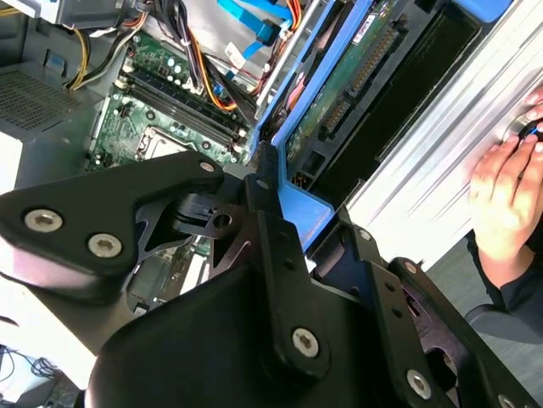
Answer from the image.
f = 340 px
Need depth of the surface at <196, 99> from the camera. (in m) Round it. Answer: 0.39
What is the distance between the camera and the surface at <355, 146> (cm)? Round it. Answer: 13
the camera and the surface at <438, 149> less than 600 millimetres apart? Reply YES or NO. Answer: YES.
